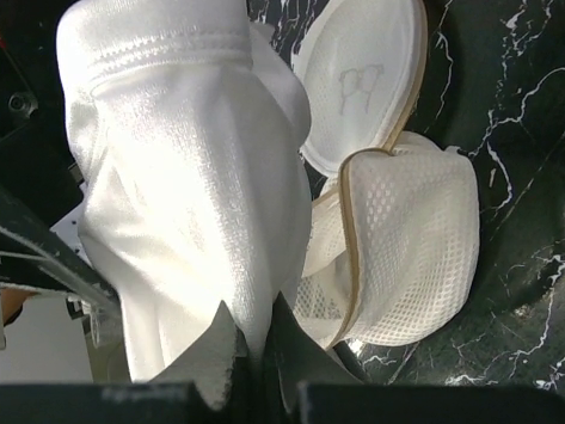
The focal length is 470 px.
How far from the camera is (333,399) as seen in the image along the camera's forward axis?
33 mm

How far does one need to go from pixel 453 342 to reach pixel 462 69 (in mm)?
182

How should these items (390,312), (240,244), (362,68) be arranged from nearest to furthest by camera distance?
(240,244)
(390,312)
(362,68)

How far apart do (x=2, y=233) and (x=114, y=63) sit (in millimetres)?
89

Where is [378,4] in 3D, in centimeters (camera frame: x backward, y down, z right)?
(-36.0, -15.6, 7.2)

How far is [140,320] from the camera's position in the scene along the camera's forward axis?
170 millimetres

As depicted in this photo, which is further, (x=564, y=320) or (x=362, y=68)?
(x=362, y=68)

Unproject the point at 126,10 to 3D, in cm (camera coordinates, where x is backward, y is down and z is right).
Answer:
(-13.0, -5.6, -4.4)

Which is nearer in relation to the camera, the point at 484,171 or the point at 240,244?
the point at 240,244

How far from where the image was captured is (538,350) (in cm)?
27.1

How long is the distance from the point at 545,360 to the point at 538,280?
4.6 cm

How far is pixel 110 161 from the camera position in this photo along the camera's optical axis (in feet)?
0.52

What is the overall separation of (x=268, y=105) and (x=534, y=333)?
225 millimetres

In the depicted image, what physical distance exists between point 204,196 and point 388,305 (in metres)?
0.23

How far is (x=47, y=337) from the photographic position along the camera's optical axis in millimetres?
2508

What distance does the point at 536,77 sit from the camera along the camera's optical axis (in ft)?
0.88

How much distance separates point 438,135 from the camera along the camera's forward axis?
0.33m

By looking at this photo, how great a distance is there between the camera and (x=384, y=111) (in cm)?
32.8

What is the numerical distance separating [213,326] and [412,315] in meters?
0.26

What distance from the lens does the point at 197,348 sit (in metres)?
0.09

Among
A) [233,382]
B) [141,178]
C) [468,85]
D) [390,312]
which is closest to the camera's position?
[233,382]

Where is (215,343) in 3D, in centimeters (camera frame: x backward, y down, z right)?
(-9.2, 2.6, -1.3)

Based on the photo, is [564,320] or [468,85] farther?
[468,85]
